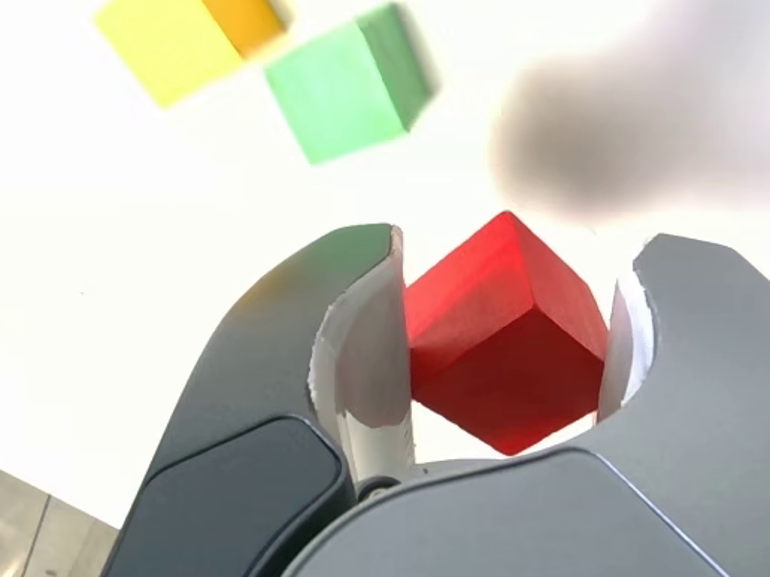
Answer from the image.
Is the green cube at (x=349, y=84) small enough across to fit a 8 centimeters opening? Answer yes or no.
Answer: yes
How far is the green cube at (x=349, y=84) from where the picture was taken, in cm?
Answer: 18.6 centimeters or so.
